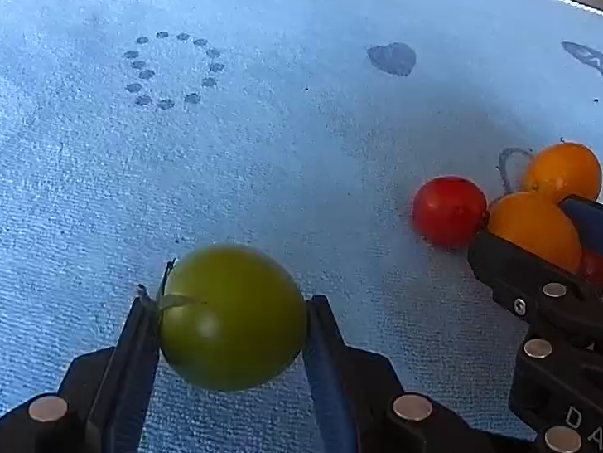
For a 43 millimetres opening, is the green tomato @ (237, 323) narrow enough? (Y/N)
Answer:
Y.
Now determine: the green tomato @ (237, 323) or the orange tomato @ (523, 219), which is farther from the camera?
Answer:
orange tomato
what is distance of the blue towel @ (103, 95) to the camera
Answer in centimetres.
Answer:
23.3
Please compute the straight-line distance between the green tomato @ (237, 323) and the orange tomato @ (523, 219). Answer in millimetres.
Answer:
126
